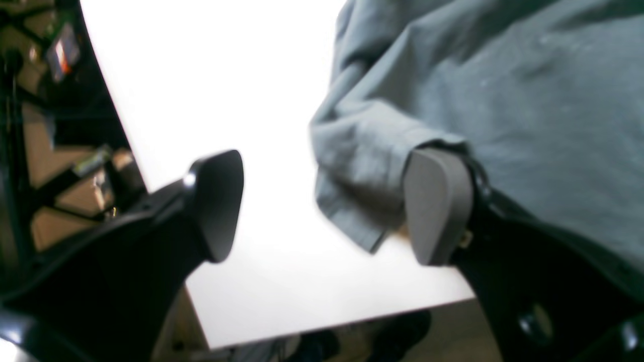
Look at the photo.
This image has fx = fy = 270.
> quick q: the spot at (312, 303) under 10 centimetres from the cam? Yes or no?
No
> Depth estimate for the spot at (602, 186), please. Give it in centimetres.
About 17.5 centimetres
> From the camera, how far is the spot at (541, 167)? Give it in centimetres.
About 18.8 centimetres
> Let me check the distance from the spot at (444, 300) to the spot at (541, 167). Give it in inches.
About 4.8 inches
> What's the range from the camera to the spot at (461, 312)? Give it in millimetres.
About 938 millimetres
